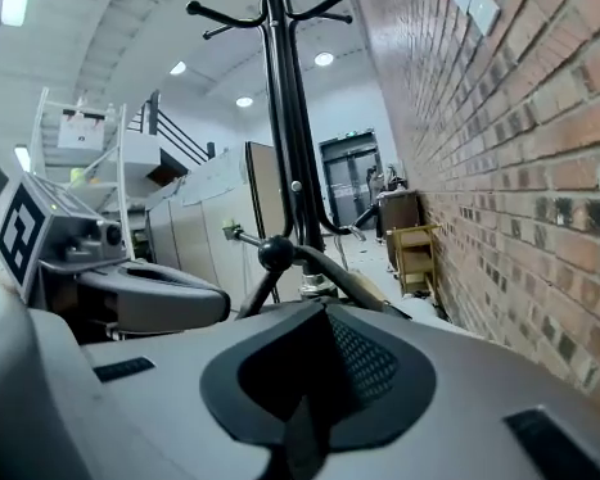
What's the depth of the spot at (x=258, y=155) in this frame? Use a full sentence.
In this image, the depth of the spot at (x=258, y=155) is roughly 5.7 feet.

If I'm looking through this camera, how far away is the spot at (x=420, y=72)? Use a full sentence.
The distance between the camera and the spot at (x=420, y=72) comes out to 2.1 feet.

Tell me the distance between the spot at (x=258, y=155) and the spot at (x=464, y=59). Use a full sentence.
From the spot at (x=258, y=155) to the spot at (x=464, y=59) it is 5.6 feet.

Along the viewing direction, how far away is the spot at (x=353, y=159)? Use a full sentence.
From the viewpoint of this photo, the spot at (x=353, y=159) is 15.1 feet away.

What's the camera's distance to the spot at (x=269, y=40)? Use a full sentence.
Measured from the camera, the spot at (x=269, y=40) is 0.6 feet away.

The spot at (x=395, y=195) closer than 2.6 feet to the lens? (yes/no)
no

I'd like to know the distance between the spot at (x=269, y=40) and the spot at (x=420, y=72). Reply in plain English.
Straight-line distance, the spot at (x=269, y=40) to the spot at (x=420, y=72): 3.2 feet.

